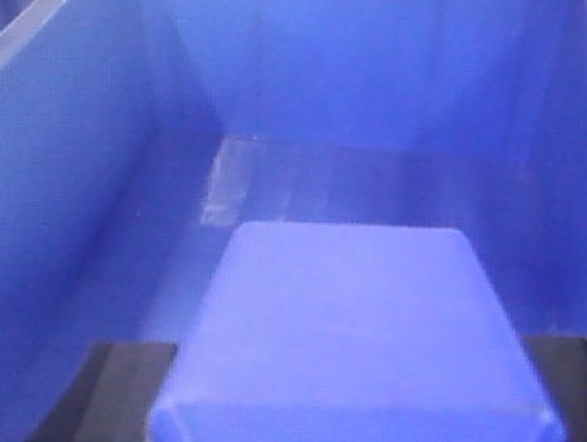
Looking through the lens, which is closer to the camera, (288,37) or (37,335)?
(37,335)

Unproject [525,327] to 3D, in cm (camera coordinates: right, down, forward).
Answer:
(14.6, 6.7, 49.6)

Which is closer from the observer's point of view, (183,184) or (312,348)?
(312,348)

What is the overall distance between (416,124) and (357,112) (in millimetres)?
48

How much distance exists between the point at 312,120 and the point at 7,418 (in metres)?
0.318

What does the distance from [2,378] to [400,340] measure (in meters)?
0.402

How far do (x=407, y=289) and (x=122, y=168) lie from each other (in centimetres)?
51.3

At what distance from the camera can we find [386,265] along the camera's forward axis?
0.342 feet

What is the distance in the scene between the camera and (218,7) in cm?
59.5

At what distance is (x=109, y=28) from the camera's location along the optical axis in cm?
54.6

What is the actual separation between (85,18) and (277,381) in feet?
1.552

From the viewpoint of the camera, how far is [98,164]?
54.5cm

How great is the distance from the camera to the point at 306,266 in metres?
0.103

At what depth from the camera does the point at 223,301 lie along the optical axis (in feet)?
0.313

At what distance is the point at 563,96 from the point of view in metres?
0.537

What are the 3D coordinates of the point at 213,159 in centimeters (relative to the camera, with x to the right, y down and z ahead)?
(-6.3, -4.9, 63.1)

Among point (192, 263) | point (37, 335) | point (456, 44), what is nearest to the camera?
point (37, 335)

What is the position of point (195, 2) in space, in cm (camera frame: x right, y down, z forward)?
(-7.3, -16.5, 59.6)

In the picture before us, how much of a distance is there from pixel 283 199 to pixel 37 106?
20.0cm

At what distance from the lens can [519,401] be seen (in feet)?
0.252

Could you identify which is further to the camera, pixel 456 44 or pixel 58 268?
pixel 456 44

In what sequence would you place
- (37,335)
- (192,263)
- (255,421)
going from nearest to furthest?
(255,421) → (37,335) → (192,263)

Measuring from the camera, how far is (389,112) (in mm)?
626
